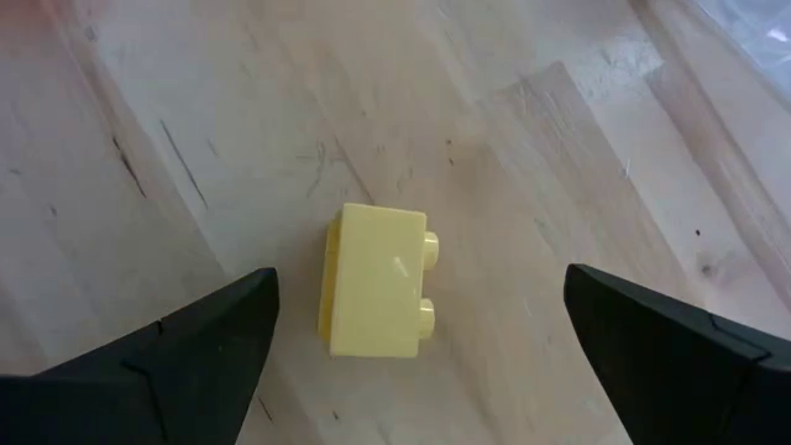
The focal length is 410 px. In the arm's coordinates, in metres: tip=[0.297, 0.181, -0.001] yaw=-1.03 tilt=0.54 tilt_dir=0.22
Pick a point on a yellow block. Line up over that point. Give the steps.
Yellow block: at (373, 283)
Spot straight below the gripper: (424, 288)
Error right in the image ≈ -0.019 m
Error up in the image ≈ 0.002 m
Image right, in the arm's axes = (cos(yaw), sin(yaw)) = (cos(-1.03), sin(-1.03)) = (0.515, -0.857)
Image up, in the arm's axes = (-sin(yaw), cos(yaw)) = (0.857, 0.515)
Move = error right * image right + error up * image up = -0.019 * (0.515, -0.857) + 0.002 * (0.857, 0.515) = (-0.008, 0.017) m
New position = tip + move = (0.297, 0.181) + (-0.008, 0.017) = (0.289, 0.198) m
Distance to move = sqrt((-0.008)^2 + 0.017^2) = 0.019 m
Already lined up (within 0.02 m)? 0.019 < 0.02, so yes
